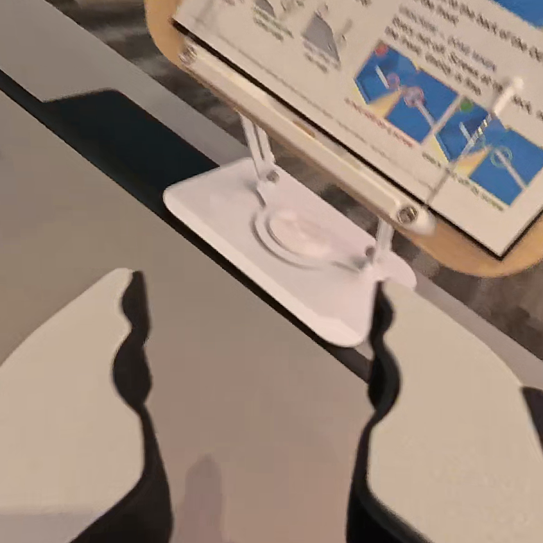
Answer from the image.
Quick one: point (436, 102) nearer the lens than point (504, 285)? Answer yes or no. Yes
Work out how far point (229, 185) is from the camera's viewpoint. About 20.8 inches
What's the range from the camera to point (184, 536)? About 10.7 inches
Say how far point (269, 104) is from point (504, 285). About 75.5 inches
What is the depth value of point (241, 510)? About 11.5 inches
